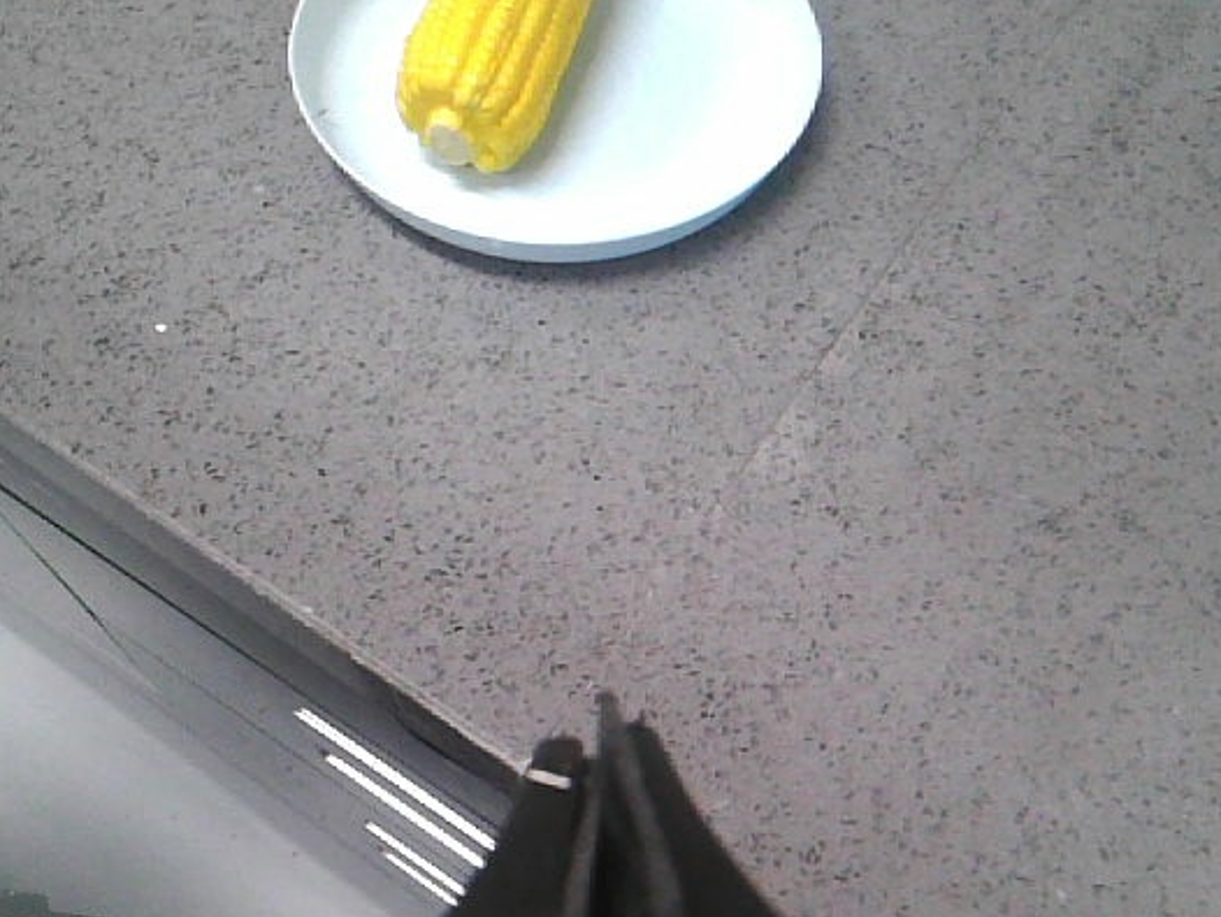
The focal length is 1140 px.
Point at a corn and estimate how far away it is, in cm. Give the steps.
Position in the image: (488, 49)
Endpoints: (414, 30), (559, 86)
Size in the image = √((559 - 414)² + (86 - 30)²) = 155 px
Physical size ≈ 4.9 cm
Distance = focal length × physical size / size in the image = 1140 × 4.9 / 155 = 36.0 cm
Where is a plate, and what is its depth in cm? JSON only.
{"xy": [690, 89], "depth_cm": 41.5}
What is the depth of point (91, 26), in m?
0.424
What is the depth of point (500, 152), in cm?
37.3
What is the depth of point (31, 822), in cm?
113.0
